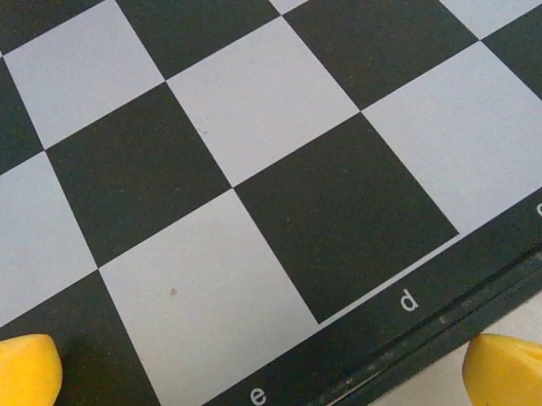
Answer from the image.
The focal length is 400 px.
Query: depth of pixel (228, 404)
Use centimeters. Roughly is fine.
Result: About 10 cm.
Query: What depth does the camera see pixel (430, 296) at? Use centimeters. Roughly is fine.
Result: About 11 cm.
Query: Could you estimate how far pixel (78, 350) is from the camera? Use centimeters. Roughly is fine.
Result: About 11 cm.
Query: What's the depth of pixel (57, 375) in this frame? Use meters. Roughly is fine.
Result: About 0.09 m.
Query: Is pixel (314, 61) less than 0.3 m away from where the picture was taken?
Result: Yes.
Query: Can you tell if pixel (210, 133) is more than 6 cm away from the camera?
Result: Yes.
